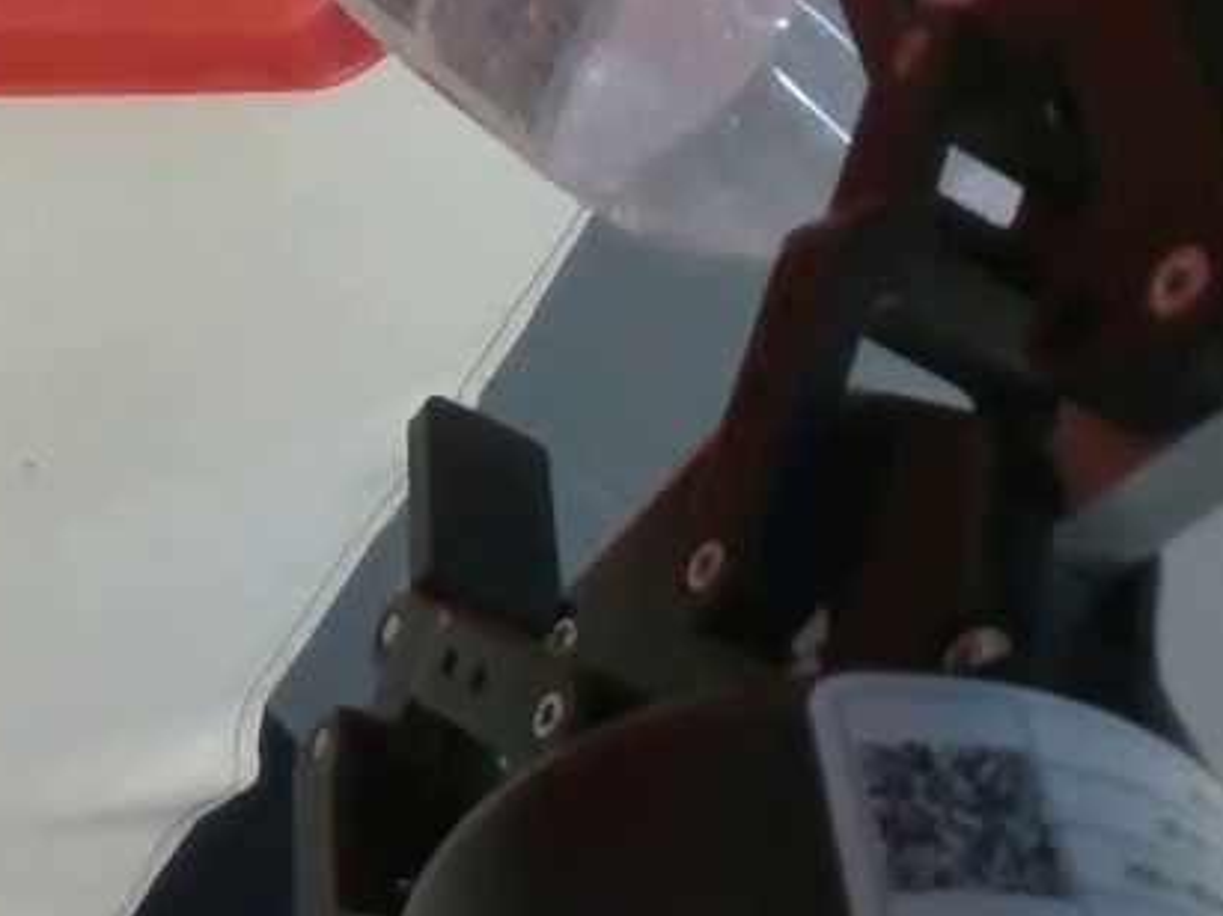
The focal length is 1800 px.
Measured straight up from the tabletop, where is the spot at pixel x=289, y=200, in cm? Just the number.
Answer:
0.0
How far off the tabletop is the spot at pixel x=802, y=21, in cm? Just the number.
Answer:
17.6
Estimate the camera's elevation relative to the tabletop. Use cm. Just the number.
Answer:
27.2
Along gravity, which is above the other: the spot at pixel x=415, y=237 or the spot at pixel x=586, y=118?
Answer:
spot at pixel x=586, y=118
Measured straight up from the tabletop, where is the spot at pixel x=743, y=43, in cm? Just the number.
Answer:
17.3
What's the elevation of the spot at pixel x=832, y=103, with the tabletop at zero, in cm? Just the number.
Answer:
18.6
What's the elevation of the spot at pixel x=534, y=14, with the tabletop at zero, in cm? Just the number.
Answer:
14.6
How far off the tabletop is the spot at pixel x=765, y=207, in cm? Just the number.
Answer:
18.7
